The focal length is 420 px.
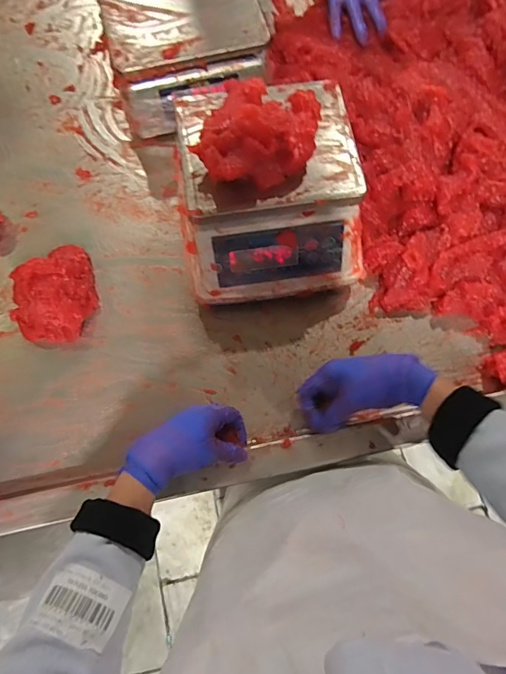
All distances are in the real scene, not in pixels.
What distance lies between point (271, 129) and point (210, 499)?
1133mm

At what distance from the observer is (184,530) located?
50.06 inches

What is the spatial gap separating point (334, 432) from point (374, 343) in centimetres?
14.6

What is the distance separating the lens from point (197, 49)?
1.933 feet

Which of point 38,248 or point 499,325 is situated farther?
point 38,248

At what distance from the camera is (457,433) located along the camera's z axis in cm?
43.1

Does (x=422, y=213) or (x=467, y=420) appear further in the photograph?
(x=422, y=213)

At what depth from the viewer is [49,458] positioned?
21.22 inches

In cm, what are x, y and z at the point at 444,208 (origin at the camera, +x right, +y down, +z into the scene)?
(26.3, -17.6, 58.0)

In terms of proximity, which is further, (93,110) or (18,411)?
(93,110)

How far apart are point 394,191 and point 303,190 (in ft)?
0.645

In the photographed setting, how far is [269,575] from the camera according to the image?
250 millimetres

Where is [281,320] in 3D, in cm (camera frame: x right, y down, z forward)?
(4.0, -2.3, 60.1)

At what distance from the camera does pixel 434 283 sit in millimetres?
578

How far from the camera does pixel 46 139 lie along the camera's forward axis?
683mm

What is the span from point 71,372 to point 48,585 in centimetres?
27.8

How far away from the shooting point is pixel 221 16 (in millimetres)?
603

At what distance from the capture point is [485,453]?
389 millimetres

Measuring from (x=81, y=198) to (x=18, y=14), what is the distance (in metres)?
0.383

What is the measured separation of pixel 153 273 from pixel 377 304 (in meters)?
0.326

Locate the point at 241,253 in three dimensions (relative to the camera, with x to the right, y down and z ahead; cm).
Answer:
(-1.5, -10.5, 52.9)

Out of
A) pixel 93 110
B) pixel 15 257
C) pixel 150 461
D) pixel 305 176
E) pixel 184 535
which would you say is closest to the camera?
pixel 150 461

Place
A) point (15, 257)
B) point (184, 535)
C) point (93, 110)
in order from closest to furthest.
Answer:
1. point (15, 257)
2. point (93, 110)
3. point (184, 535)
